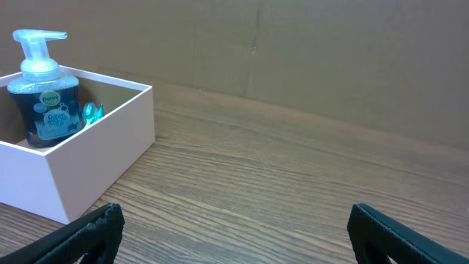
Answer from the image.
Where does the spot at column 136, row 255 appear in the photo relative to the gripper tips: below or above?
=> Below.
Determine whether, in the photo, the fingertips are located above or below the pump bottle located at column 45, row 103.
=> Below.
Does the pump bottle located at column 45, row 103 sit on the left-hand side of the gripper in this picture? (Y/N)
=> Y.
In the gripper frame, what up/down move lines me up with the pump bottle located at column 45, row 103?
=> 3.1 cm down.
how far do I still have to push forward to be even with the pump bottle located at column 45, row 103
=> 24.4 cm.
